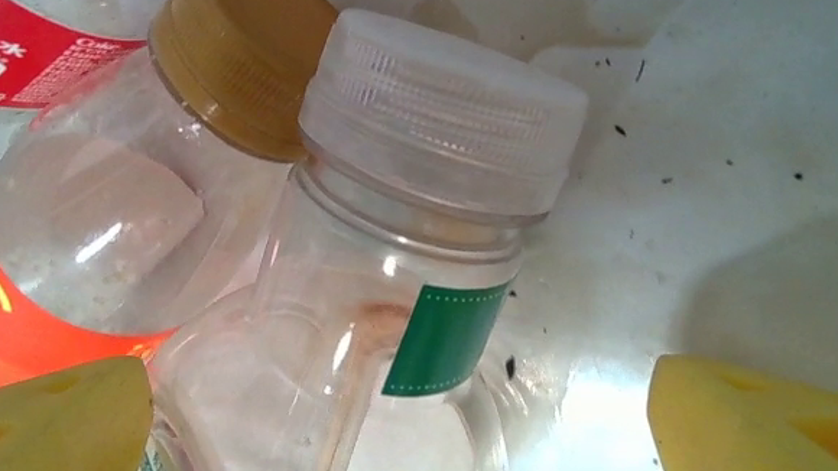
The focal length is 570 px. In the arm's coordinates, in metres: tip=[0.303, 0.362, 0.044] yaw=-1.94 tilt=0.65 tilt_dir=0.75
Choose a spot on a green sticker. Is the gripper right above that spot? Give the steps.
Green sticker: pixel (422, 376)
Going straight down, the gripper lands at: (400, 384)
Error right in the picture ≈ 0.003 m
Error up in the picture ≈ 0.002 m
Picture right, in the arm's axes = (cos(yaw), sin(yaw)) = (cos(-1.94), sin(-1.94)) = (-0.361, -0.933)
Picture up, in the arm's axes = (-sin(yaw), cos(yaw)) = (0.933, -0.361)
Move = error right × picture right + error up × picture up = 0.003 × (-0.361, -0.933) + 0.002 × (0.933, -0.361) = (0.001, -0.004) m
New position = tip + move = (0.303, 0.362) + (0.001, -0.004) = (0.304, 0.358) m
Distance to move = √(0.001² + (-0.004)²) = 0.004 m
Lined up (within 0.02 m)? 0.004 < 0.02, so yes
